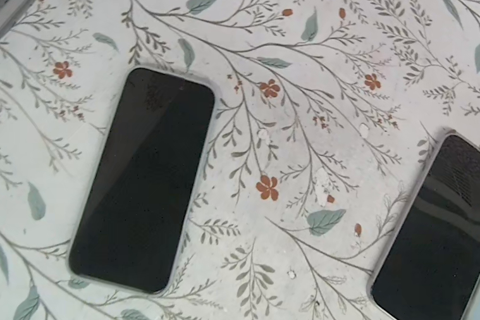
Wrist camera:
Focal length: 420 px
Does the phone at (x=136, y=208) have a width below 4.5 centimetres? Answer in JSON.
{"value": false}

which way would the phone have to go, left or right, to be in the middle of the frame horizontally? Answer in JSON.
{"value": "right"}

